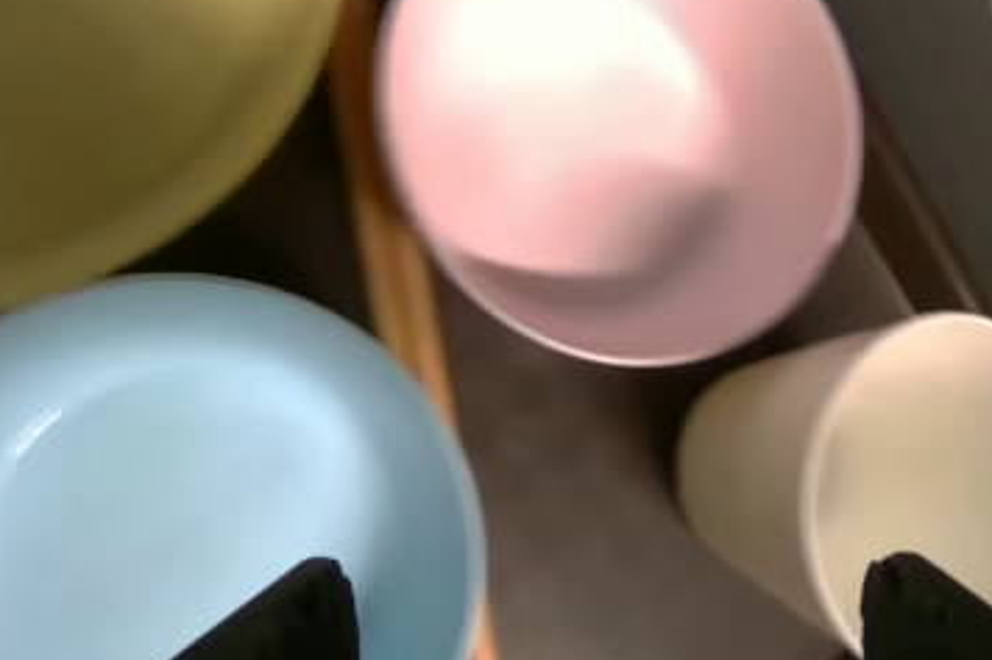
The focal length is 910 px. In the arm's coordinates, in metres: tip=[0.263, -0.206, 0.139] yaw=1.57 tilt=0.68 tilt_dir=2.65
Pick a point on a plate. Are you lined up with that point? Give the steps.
Plate: at (165, 435)
Going straight down, the gripper lands at: (406, 491)
Offset right in the image ≈ -0.054 m
Offset up in the image ≈ 0.012 m
Image right, in the arm's axes = (cos(yaw), sin(yaw)) = (cos(1.57), sin(1.57)) = (0.001, 1.000)
Image up, in the arm's axes = (-sin(yaw), cos(yaw)) = (-1.000, 0.001)
Move = offset right * image right + offset up * image up = -0.054 * (0.001, 1.000) + 0.012 * (-1.000, 0.001) = (-0.012, -0.054) m
Target = tip + move = (0.263, -0.206) + (-0.012, -0.054) = (0.251, -0.260) m
Length of the move = sqrt((-0.012)^2 + (-0.054)^2) = 0.055 m
Lined up (within 0.02 m)? 0.055 >= 0.02, so no
